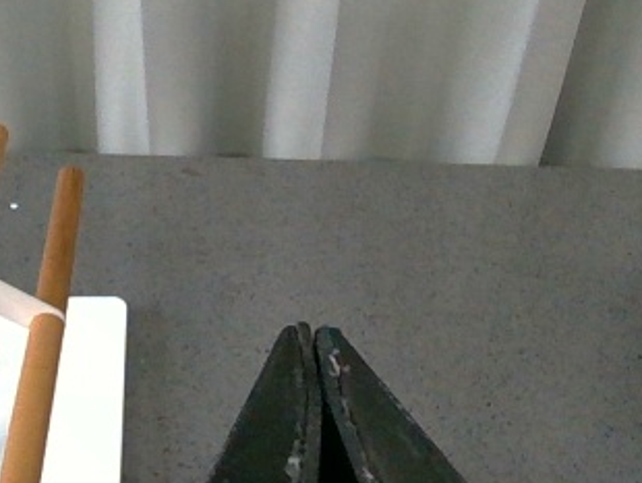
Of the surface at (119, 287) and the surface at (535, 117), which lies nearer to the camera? the surface at (119, 287)
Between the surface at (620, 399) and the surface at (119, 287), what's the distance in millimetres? 314 millimetres
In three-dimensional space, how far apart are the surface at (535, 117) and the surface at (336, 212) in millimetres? 198 millimetres
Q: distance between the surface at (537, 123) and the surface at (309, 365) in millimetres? 664 millimetres
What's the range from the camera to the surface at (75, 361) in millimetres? 470 millimetres
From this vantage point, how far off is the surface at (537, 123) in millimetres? 719 millimetres
